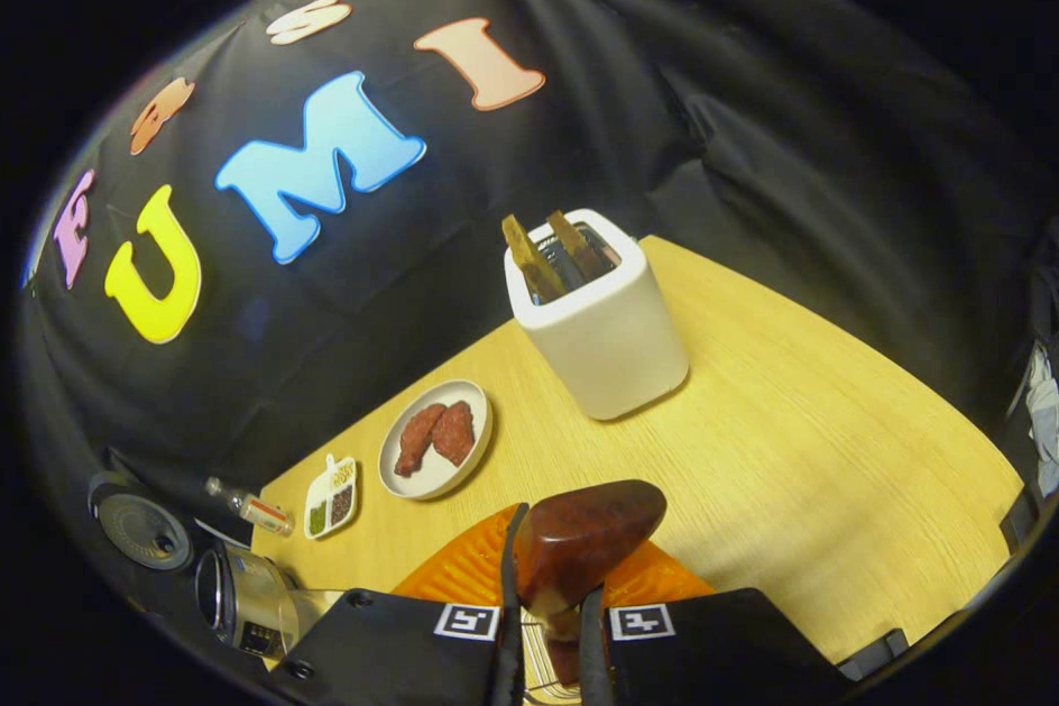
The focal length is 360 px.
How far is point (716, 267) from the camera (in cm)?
46.8
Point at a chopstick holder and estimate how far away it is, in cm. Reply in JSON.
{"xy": [606, 335], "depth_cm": 29.2}
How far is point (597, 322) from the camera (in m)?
0.283
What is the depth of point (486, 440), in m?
0.428
